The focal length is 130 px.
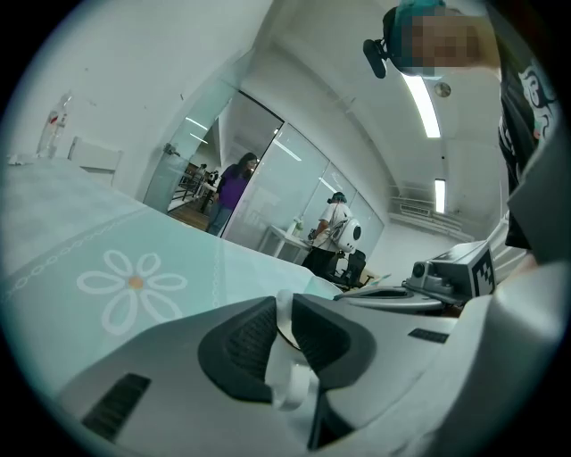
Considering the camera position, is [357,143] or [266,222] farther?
[357,143]

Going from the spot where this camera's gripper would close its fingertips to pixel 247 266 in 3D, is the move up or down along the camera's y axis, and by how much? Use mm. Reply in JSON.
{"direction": "down", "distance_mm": 58}

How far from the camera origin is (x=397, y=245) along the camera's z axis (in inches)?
139.93

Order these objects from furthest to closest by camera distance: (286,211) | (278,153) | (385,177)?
(385,177) → (286,211) → (278,153)

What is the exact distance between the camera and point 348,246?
1.576 meters

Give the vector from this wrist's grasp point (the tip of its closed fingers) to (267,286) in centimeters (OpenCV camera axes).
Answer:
(-5.2, 9.5, 20.8)

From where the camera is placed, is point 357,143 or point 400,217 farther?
point 400,217

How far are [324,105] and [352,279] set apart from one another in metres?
3.437

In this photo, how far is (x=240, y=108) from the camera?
5.475 feet

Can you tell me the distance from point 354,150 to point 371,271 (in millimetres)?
3616

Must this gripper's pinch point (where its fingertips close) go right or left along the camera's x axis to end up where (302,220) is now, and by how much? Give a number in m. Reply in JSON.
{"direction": "right", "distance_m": 0.268}

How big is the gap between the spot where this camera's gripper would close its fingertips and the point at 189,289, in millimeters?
176

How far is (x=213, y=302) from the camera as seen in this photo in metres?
0.183

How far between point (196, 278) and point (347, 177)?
9.916 ft

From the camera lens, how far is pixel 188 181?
286.0 centimetres

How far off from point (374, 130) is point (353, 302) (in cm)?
323.3

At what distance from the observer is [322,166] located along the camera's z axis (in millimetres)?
2264

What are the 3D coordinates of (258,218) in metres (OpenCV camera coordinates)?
(-0.407, -0.141, 2.034)

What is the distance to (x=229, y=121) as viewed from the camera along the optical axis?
182.9 cm

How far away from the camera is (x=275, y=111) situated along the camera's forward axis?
1.653 m

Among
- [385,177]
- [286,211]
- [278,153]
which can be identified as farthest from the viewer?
[385,177]

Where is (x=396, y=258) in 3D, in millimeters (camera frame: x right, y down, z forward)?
(3471, 966, 3442)

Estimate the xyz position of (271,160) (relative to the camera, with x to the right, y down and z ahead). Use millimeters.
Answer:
(-196, -998, 1872)

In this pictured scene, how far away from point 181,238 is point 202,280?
15.5 centimetres

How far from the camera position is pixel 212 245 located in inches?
14.30

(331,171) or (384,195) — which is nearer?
(331,171)

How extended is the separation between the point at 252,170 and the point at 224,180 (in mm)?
409
